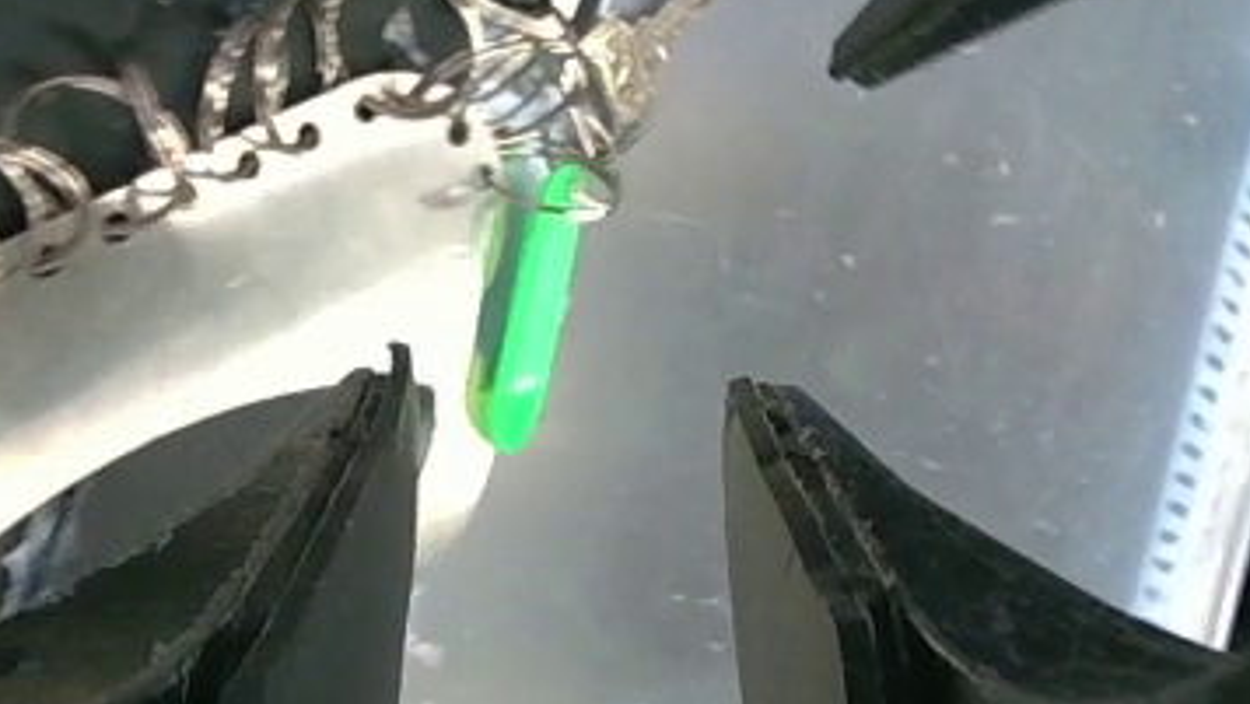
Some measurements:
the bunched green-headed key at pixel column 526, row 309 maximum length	4.5 centimeters
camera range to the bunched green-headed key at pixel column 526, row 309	22.4 centimeters
